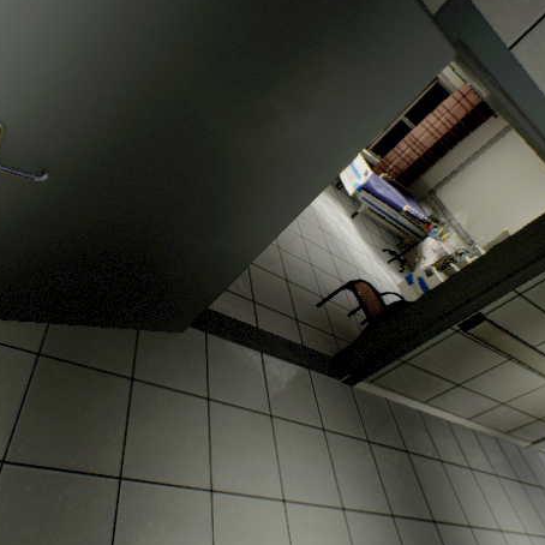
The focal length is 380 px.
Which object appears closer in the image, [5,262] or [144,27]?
[144,27]

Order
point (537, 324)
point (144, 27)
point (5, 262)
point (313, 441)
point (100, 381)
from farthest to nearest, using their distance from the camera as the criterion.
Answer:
1. point (537, 324)
2. point (313, 441)
3. point (100, 381)
4. point (5, 262)
5. point (144, 27)

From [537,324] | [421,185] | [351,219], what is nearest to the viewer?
[537,324]

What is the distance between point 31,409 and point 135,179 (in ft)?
3.74

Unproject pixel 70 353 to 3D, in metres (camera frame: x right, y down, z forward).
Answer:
(-1.06, 0.42, 1.90)

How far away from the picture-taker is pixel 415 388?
3.73m

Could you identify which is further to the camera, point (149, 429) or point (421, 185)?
point (421, 185)

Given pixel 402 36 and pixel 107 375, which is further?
pixel 107 375

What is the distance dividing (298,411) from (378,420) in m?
0.98

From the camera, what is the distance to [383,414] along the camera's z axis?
3.54 meters

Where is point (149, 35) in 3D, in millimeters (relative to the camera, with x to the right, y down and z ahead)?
(-349, -670, 1035)

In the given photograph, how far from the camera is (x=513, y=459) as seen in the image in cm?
478

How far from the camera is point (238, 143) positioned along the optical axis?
57.0 inches

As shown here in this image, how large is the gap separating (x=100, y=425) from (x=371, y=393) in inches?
99.9

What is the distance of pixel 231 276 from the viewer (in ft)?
7.08

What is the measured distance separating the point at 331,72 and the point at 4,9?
998 mm

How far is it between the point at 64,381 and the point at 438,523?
2.93 meters

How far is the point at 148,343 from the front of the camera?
7.47 feet

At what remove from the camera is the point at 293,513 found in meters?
2.26

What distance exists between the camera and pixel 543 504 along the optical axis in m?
4.53

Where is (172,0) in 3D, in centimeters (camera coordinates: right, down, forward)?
(-27, -73, 99)

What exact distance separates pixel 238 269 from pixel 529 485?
4.55m

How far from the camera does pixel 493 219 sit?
266 inches
